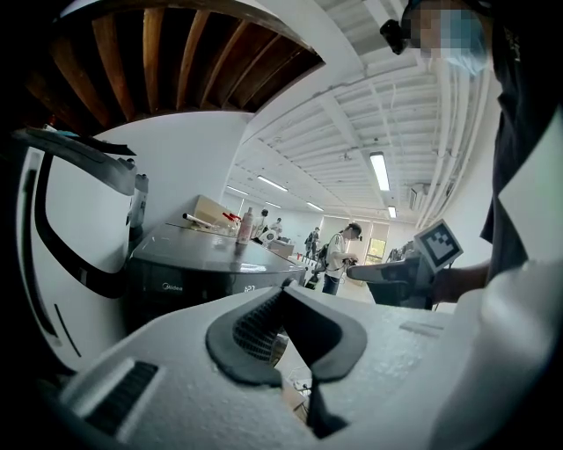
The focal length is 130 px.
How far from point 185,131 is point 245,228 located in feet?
4.899

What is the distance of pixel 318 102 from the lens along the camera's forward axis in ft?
3.795

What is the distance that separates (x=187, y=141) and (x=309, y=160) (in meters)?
2.537

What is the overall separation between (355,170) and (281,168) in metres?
1.971

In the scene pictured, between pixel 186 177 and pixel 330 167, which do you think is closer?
pixel 186 177

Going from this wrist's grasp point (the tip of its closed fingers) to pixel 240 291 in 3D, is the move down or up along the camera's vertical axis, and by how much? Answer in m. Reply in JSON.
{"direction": "down", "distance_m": 0.141}

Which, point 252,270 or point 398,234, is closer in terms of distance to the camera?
point 252,270

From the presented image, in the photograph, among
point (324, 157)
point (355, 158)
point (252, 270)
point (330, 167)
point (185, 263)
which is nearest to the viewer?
point (185, 263)

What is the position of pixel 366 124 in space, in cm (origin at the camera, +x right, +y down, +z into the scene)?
(116.6, -137.7, 141.0)

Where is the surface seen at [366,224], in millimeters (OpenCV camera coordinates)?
(3413, 58, 4885)

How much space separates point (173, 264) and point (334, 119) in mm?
1999

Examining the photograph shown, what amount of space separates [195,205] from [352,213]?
5.315m

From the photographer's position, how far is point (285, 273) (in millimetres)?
466

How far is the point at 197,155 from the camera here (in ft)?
4.417

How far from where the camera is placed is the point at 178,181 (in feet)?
4.174

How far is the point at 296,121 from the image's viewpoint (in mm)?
1837

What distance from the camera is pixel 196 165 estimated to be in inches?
54.19

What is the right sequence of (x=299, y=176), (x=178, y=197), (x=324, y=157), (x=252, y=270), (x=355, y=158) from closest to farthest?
1. (x=252, y=270)
2. (x=178, y=197)
3. (x=355, y=158)
4. (x=324, y=157)
5. (x=299, y=176)

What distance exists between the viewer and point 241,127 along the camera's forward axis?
1640mm

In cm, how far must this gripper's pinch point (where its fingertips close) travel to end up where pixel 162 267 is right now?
30.1

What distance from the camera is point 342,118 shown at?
1360mm

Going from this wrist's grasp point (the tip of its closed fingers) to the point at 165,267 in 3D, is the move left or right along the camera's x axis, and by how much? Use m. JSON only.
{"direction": "left", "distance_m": 0.267}

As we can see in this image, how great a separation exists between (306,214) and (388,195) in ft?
10.416

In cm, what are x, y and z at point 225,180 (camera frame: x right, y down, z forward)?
(-77.8, -58.5, 169.5)

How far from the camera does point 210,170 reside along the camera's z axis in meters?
1.521

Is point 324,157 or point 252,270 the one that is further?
point 324,157

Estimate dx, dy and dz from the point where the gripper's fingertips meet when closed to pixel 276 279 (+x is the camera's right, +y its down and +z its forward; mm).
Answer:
(-28, 139, 325)
